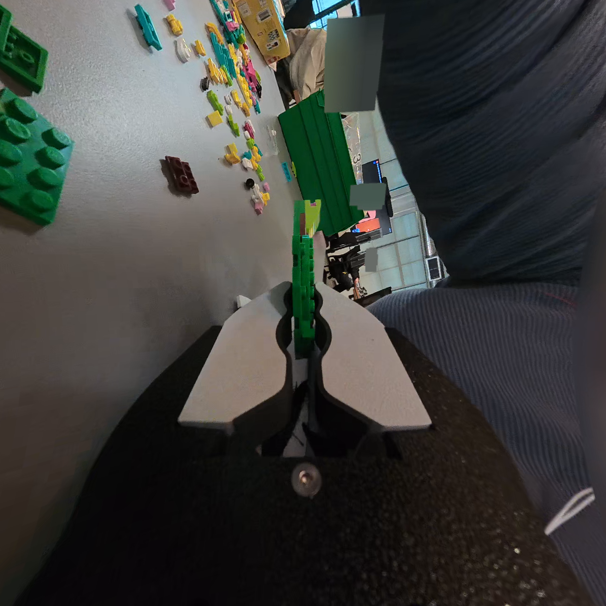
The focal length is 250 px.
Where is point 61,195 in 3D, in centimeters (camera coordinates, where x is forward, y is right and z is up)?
(7.6, -7.2, 3.2)

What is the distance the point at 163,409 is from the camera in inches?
2.60

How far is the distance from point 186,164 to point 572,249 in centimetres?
32.6

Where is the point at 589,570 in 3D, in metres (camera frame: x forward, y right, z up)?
(0.152, 0.171, -0.159)

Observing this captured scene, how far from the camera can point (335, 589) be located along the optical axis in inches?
1.48

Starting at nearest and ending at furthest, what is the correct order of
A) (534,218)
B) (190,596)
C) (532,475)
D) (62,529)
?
(190,596) < (62,529) < (532,475) < (534,218)

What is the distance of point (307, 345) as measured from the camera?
0.106 metres

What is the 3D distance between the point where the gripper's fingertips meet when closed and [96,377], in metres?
0.098

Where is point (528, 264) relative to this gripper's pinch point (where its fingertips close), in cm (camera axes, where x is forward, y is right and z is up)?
(10.9, 22.4, 2.9)

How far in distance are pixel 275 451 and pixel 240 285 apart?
0.110m

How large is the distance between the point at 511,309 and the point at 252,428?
288 millimetres

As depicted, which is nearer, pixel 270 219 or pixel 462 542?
pixel 462 542

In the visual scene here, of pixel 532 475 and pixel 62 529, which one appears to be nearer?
pixel 62 529

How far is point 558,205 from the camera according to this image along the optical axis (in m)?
0.214

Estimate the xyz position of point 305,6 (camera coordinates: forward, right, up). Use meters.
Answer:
(1.654, 0.020, 1.931)

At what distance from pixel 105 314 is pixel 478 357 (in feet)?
0.903

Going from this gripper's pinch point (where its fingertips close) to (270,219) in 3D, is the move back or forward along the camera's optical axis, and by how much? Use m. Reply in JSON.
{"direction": "forward", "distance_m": 0.146}

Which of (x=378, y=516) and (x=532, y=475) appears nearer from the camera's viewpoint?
(x=378, y=516)

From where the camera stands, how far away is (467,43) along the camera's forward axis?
0.146 metres

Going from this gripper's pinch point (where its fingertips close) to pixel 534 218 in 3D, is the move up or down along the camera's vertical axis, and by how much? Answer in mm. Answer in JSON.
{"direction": "up", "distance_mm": 65}

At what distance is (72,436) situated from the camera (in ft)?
0.206

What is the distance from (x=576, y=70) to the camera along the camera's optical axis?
157mm

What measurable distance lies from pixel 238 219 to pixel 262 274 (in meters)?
0.048

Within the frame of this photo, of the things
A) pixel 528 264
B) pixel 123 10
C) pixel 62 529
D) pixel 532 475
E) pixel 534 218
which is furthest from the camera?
pixel 528 264

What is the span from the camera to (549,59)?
153mm

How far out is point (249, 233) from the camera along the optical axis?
216 mm

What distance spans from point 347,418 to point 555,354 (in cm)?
25.8
